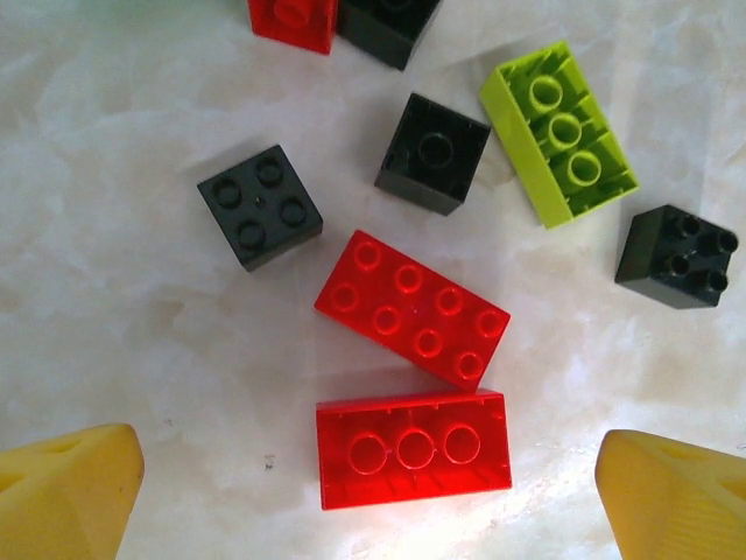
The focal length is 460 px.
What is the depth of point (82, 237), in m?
0.166
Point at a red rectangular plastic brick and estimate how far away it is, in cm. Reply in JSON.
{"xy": [410, 448], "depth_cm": 15.3}
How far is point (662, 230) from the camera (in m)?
0.175
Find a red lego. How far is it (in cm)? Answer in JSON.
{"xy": [304, 23], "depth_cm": 17.0}
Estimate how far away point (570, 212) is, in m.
0.165
